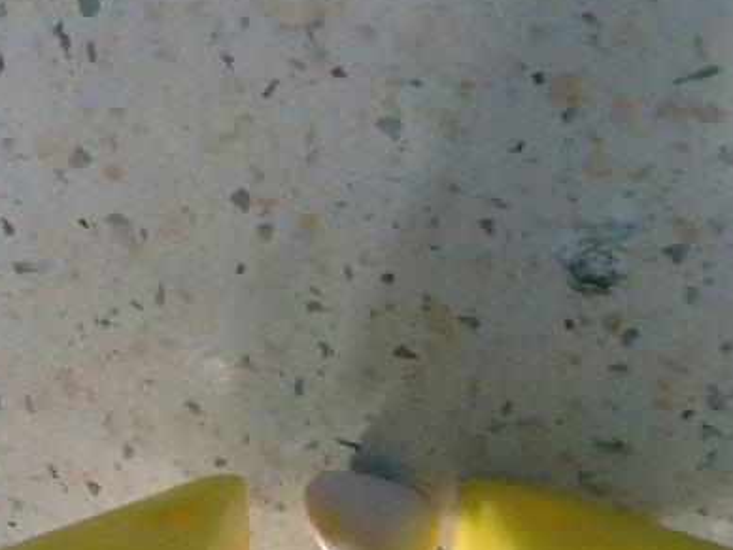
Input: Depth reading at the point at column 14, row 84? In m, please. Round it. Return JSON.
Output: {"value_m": 0.09}
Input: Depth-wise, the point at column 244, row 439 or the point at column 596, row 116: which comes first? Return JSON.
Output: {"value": "point at column 596, row 116"}
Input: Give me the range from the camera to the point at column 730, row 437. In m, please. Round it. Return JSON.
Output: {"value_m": 0.08}
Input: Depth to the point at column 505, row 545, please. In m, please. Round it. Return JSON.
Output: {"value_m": 0.07}
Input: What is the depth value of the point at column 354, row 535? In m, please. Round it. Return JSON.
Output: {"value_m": 0.09}
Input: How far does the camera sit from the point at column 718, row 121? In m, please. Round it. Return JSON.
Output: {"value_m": 0.07}
